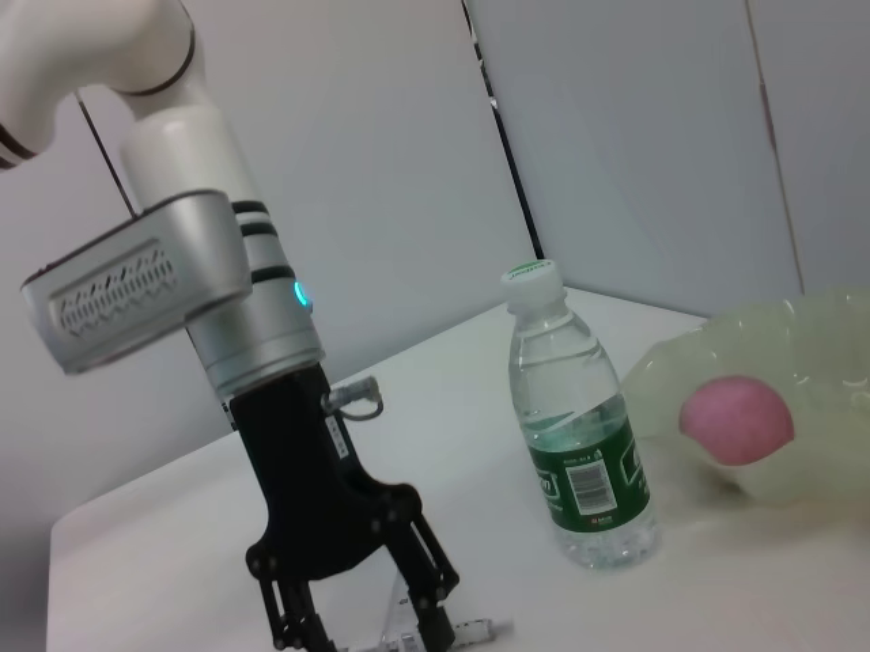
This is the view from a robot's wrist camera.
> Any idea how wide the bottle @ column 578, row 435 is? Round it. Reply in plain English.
Roughly 6 centimeters.
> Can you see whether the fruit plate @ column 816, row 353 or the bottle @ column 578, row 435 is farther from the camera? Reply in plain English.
The fruit plate sits farther back.
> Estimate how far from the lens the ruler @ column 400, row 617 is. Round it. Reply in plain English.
50 centimeters, roughly.
